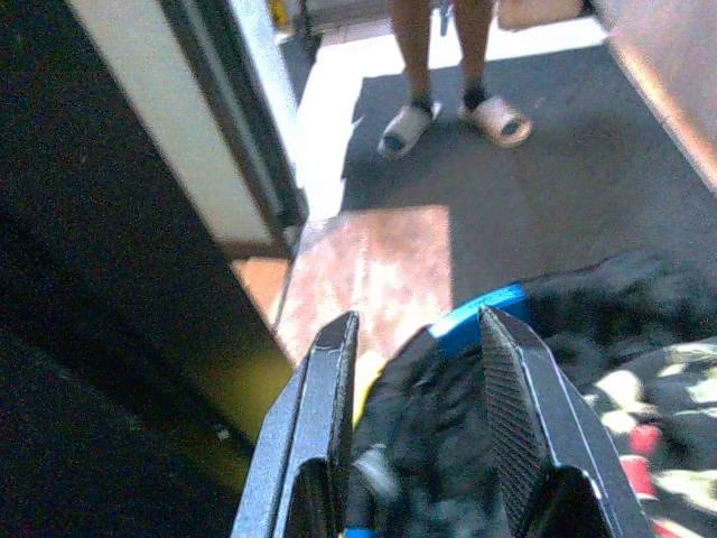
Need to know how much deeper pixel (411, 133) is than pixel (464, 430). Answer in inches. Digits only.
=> 37.0
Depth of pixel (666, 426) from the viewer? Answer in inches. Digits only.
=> 9.1
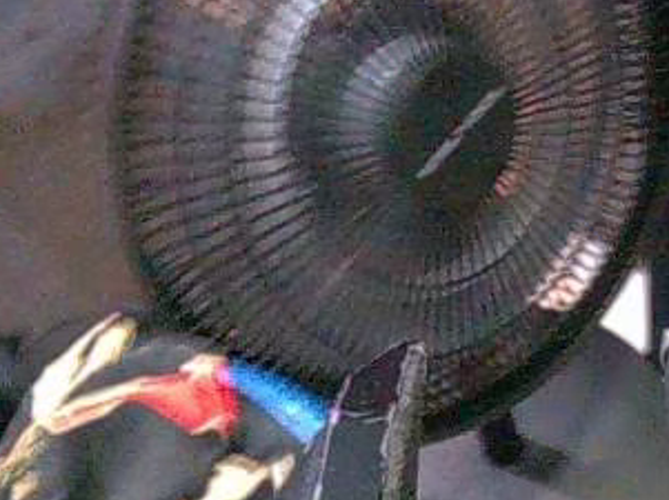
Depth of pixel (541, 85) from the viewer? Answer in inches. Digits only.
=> 19.5
